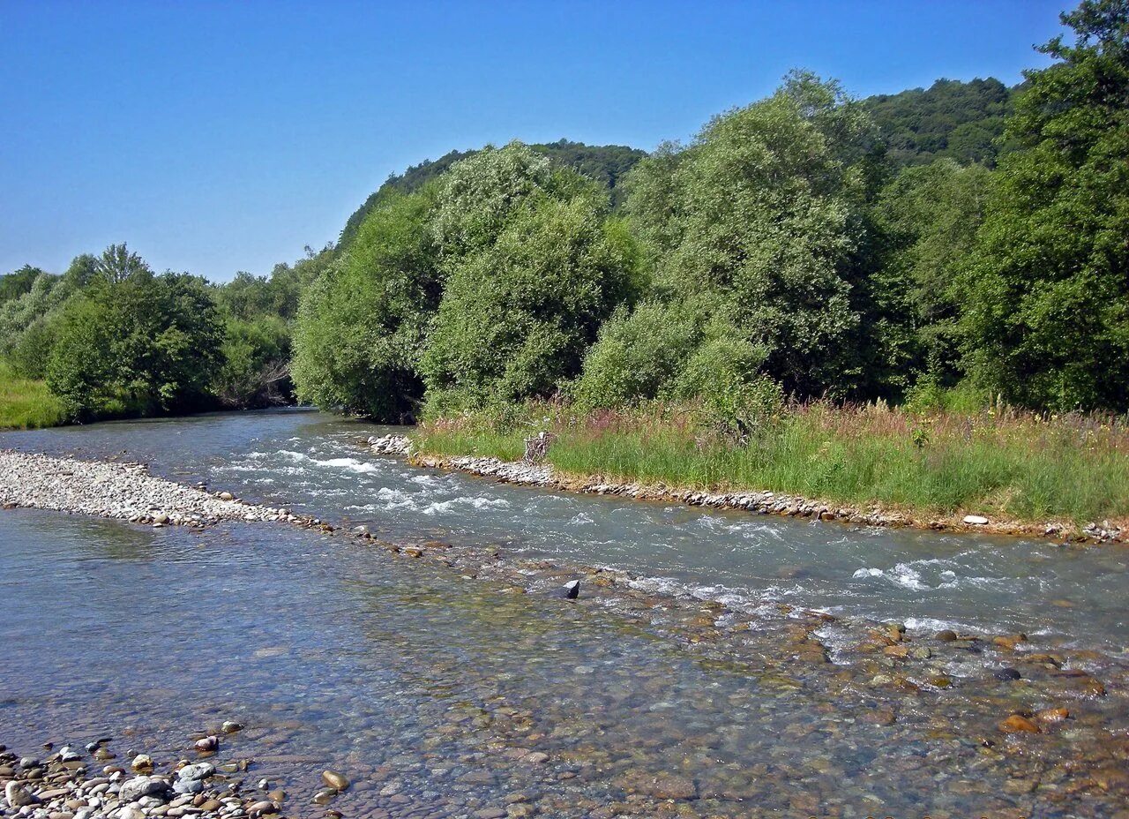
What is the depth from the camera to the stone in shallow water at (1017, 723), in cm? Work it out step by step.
Opposite edges: (999, 726), (1039, 727)
Actual size across the line of sight ≈ 36.5 cm
Apparent size = √((1039 − 999)² + (727 − 726)²) = 40 px
Focal length ≈ 840 px
Depth = focal length × actual size / apparent size = 840 × 36.5 / 40 = 766.5 cm
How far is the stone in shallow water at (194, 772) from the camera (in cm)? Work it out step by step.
Opposite edges: (177, 774), (215, 769)
Actual size across the line of sight ≈ 31.3 cm
Apparent size = √((215 − 177)² + (774 − 769)²) = 38 px
Depth = focal length × actual size / apparent size = 840 × 31.3 / 38 = 691.9 cm
